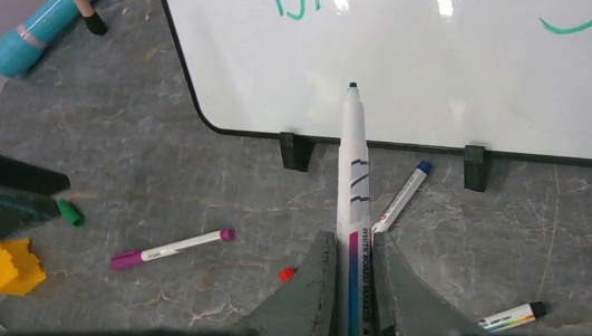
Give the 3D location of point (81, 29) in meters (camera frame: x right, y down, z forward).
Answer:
(-0.272, -0.178, 0.671)

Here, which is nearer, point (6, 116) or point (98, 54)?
point (98, 54)

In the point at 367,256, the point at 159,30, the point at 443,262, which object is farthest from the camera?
the point at 159,30

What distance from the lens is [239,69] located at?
1.302 ft

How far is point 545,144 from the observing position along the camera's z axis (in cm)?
28.1

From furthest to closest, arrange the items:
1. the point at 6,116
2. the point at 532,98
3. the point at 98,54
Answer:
1. the point at 6,116
2. the point at 98,54
3. the point at 532,98

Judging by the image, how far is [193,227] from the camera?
458 mm

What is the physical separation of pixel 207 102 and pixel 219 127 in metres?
0.024

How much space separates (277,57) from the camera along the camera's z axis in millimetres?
370

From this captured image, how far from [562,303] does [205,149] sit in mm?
340

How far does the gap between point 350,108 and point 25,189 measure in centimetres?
33.7

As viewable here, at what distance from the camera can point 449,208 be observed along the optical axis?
1.094 ft

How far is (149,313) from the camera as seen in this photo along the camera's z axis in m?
0.453

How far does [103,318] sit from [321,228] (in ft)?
0.800

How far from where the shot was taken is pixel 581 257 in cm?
27.8

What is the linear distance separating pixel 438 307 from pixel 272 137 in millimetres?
337

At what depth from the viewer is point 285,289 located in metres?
0.098

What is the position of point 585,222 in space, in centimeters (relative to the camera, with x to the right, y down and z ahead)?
(18.4, 3.5, 28.2)

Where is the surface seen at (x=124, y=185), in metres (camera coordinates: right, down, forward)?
(-0.175, 0.019, 0.528)

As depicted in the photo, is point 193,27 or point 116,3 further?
point 116,3

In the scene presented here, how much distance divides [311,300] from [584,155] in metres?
0.251

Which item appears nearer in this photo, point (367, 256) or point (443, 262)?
point (367, 256)

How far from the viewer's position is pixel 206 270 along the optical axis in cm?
43.3
